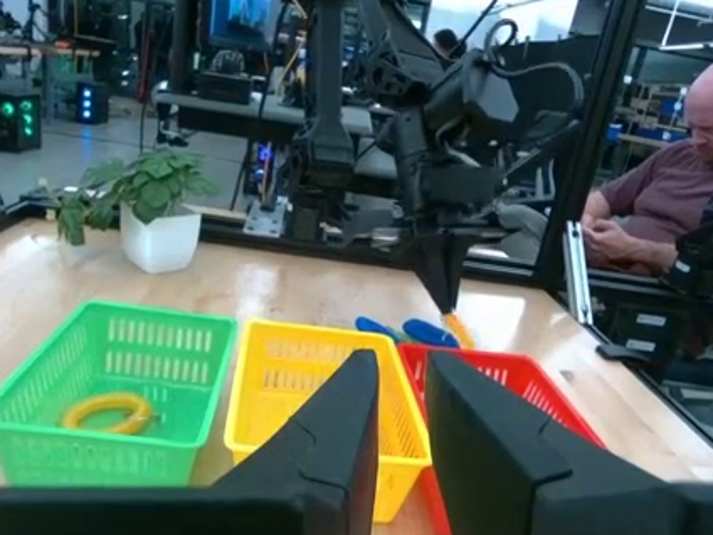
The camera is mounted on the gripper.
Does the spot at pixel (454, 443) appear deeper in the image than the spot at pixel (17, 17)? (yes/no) No
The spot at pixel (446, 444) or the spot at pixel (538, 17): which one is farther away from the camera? spot at pixel (538, 17)
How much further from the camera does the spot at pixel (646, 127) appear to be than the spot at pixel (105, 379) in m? 3.26
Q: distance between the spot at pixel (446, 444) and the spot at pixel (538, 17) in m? 3.68
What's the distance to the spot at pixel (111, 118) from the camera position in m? 3.82
